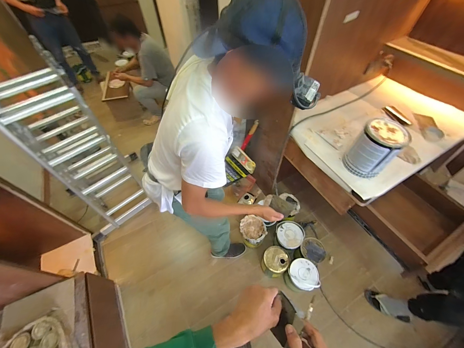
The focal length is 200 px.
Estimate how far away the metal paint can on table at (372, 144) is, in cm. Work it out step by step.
Endpoints: (349, 172), (398, 123)
Physical size ≈ 29.6 cm
Size in the image = sqrt((398 - 349)^2 + (172 - 123)^2) = 69 px
Distance = focal length * physical size / size in the image = 200 * 29.6 / 69 = 85.8 cm
